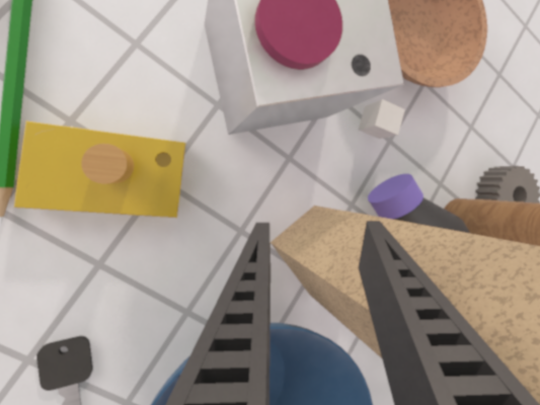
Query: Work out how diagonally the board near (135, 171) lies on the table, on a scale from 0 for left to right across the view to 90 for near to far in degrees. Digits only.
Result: 6
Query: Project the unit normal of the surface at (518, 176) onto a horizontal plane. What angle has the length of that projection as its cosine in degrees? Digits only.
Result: 90
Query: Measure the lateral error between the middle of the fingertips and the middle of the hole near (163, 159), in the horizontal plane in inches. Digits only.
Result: 2.0
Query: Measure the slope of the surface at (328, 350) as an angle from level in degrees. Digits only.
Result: 69
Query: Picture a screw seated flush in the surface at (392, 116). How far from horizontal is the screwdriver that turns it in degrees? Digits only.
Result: 90
